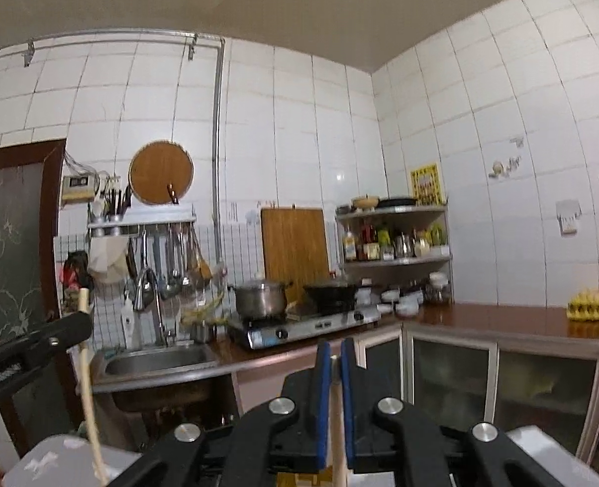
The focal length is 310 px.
I want to know how far the spot at pixel (487, 396) is from the spot at pixel (565, 209). Reply in plain English. Answer: Measured in 3D, the distance from the spot at pixel (487, 396) to the spot at pixel (565, 209) is 1.04 m.
Estimate the distance between the camera and the spot at pixel (530, 307). Reply in plain English. Answer: The estimated depth of the spot at pixel (530, 307) from the camera is 1.29 m.
distance the spot at pixel (277, 24) and the spot at pixel (331, 46)
Reply in plain English. Answer: The straight-line distance between the spot at pixel (277, 24) and the spot at pixel (331, 46) is 0.50 m.
Which is closer to the camera if you compare the spot at pixel (487, 396) and the spot at pixel (103, 253)? Reply in plain English. Answer: Of the spot at pixel (487, 396) and the spot at pixel (103, 253), the camera is closer to the spot at pixel (487, 396).
Guess how far the spot at pixel (382, 306) is from the lens. Reply in plain English. Answer: Along the camera's viewing axis, the spot at pixel (382, 306) is 1.83 m out.
Looking at this photo, what's the depth of the spot at pixel (565, 209)? Reply in plain English. Answer: The distance between the lens and the spot at pixel (565, 209) is 1.14 m.
In this photo, does the spot at pixel (277, 24) lie less than 3 m from the point the shot was taken from? Answer: yes
Report the depth value at the spot at pixel (331, 46). Reply in plain English. Answer: The spot at pixel (331, 46) is at a depth of 2.01 m.
